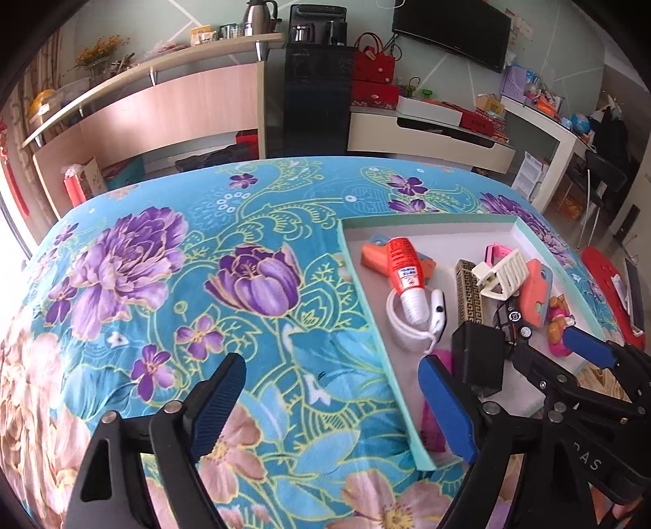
Camera distance of the spot at (534,210) in cm?
39.0
camera to the spot at (285,374) distance pls
(Unit: cm)
17.1
Please report the distance between the lens and the spot at (406,176). (Unit: cm)
36.9
camera to the spot at (221,118) distance pls
(Unit: cm)
103.2
i need the depth for the spot at (495,419)
(Unit: cm)
6.1
